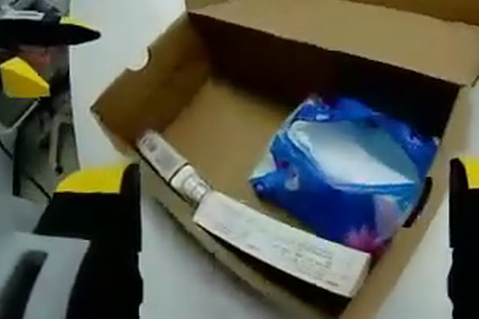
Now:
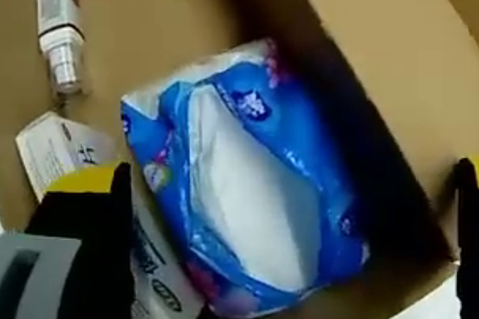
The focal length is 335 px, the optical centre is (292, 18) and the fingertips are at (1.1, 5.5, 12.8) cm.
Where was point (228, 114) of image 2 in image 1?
[313, 126]
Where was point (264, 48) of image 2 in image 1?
[311, 95]
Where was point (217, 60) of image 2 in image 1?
[290, 114]
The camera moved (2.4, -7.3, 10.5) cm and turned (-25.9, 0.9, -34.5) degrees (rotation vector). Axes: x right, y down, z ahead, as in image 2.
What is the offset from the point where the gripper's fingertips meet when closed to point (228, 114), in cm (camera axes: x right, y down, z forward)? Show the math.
In image 1: (313, 126)
Lens distortion: small
Without the rotation = (313, 126) rotated by (25.9, -0.9, 34.5) degrees = (289, -29)
Shift in y = -29 − 114 = -143 px
Pixels from centre = -29 − 18 = -47 px
Depth = (focal length × move down − pixels from centre × move ahead) / shift = (335 × (-7.3) − (-47) × 10.5) / (-143) = (-2445.5 − (-493.5)) / (-143) = -1952 / (-143) = 13.7 cm
Right of the camera ≈ -2.7 cm
Down from the camera ≈ 4.1 cm
Offset = (right, down, depth) − fingertips = (-2.7, 4.1, 13.7) − (1.1, 5.5, 12.8) = (-3.8, -1.4, 0.9) cm
Between the fingers? maybe
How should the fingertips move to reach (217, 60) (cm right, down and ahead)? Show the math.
In image 1: (290, 114)
Lens distortion: small
Without the rotation = (290, 114) rotated by (25.9, -0.9, 34.5) degrees = (277, -51)
Shift in y = -51 − 60 = -111 px
Pixels from centre = -51 − 18 = -69 px
Depth = (focal length × move down − pixels from centre × move ahead) / shift = (335 × (-7.3) − (-69) × 10.5) / (-111) = (-2445.5 − (-724.5)) / (-111) = -1721 / (-111) = 15.5 cm
Right of the camera = (x − centre x) × depth / focal length = (217 − 292) × 15.5 / 335 = -3.5 cm
Down from the camera = (y − centre y) × depth / focal length = (60 − 18) × 15.5 / 335 = 1.9 cm
Offset = (right, down, depth) − fingertips = (-3.5, 1.9, 15.5) − (1.1, 5.5, 12.8) = (-4.6, -3.6, 2.7) cm
Between the fingers? no
